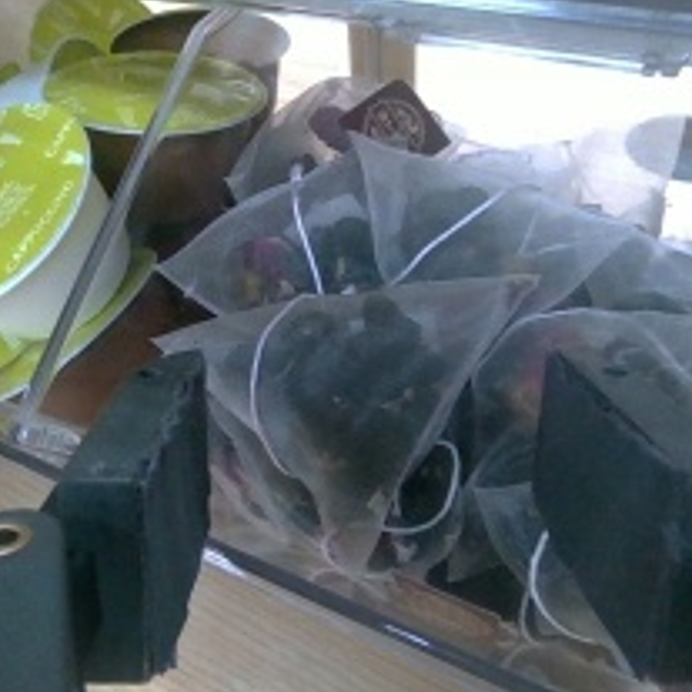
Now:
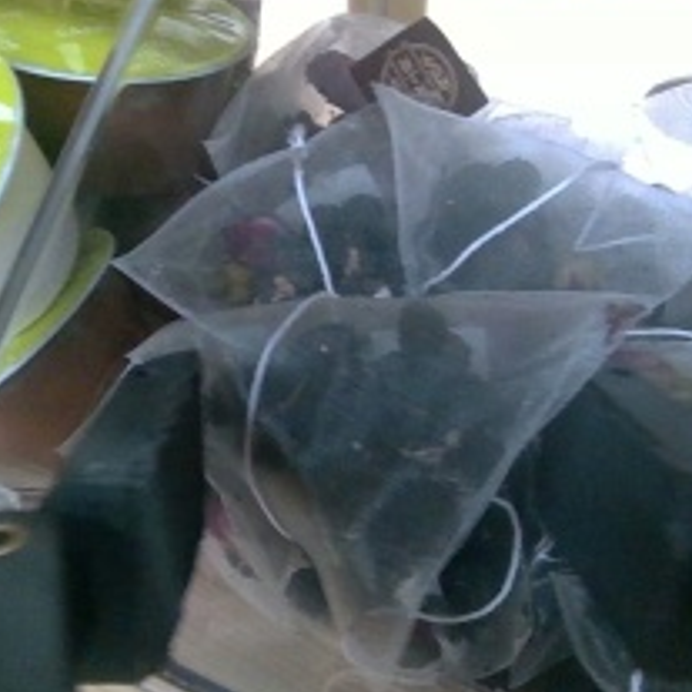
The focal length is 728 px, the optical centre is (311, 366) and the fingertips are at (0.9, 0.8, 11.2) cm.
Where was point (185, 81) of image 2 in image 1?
[210, 133]
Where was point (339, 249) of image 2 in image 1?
[330, 258]
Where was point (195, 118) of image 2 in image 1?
[220, 160]
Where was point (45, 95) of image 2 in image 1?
[107, 145]
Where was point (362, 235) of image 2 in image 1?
[348, 248]
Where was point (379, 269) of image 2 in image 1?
[362, 273]
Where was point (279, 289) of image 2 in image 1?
[282, 289]
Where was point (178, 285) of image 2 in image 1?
[206, 286]
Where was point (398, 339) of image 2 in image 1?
[364, 322]
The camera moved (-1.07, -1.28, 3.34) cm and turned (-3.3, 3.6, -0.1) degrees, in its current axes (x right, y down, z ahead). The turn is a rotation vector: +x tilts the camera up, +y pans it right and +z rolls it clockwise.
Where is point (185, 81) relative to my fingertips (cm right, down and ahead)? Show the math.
In image 1: (210, 133)
Lens distortion: small
Without the rotation = (210, 133) rotated by (3.3, -3.6, 0.1) degrees = (161, 83)
Shift in x = 161 - 185 = -24 px
Pixels from centre = 161 - 311 = -150 px
Depth = (focal length × move right - pixels from centre × move ahead) / shift = (728 × (-1.07) - (-150) × 3.34) / (-24) = (-778.96 - (-501)) / (-24) = -277.96 / (-24) = 11.6 cm
Right of the camera = (x - centre x) × depth / focal length = (185 - 311) × 11.6 / 728 = -2.0 cm
Down from the camera = (y - centre y) × depth / focal length = (81 - 366) × 11.6 / 728 = -4.5 cm
Offset = (right, down, depth) - fingertips = (-2.0, -4.5, 11.6) - (0.9, 0.8, 11.2) = (-2.9, -5.3, 0.4) cm
Between the fingers? no
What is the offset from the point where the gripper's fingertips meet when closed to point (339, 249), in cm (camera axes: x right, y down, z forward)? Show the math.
In image 1: (330, 258)
Lens distortion: small
Without the rotation = (330, 258) rotated by (3.3, -3.6, 0.1) degrees = (284, 215)
Shift in x = 284 - 339 = -55 px
Pixels from centre = 284 - 311 = -27 px
Depth = (focal length × move right - pixels from centre × move ahead) / shift = (728 × (-1.07) - (-27) × 3.34) / (-55) = (-778.96 - (-90.18)) / (-55) = -688.78 / (-55) = 12.5 cm
Right of the camera = (x - centre x) × depth / focal length = (339 - 311) × 12.5 / 728 = 0.5 cm
Down from the camera = (y - centre y) × depth / focal length = (249 - 366) × 12.5 / 728 = -2.0 cm
Offset = (right, down, depth) - fingertips = (0.5, -2.0, 12.5) - (0.9, 0.8, 11.2) = (-0.4, -2.8, 1.3) cm
Between the fingers? no
